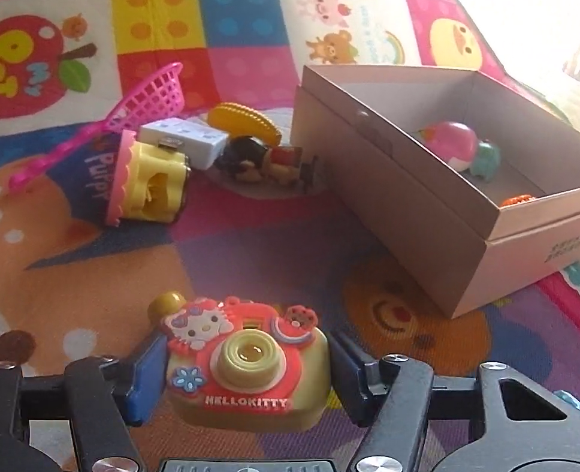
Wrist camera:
Checking the spot at pixel (277, 361) against the spot at pixel (290, 9), the farther from the camera turns out to be the spot at pixel (290, 9).
Checking the spot at pixel (371, 5) against the spot at pixel (138, 154), the farther from the camera turns out to be the spot at pixel (371, 5).
Checking the spot at pixel (73, 92) against the spot at pixel (501, 276), the farther from the camera turns out to be the spot at pixel (73, 92).
In this image, the depth of the spot at pixel (547, 326) is roughly 9.0 inches.
Between the spot at pixel (371, 5) and the spot at pixel (138, 154), the distance is 18.2 inches.
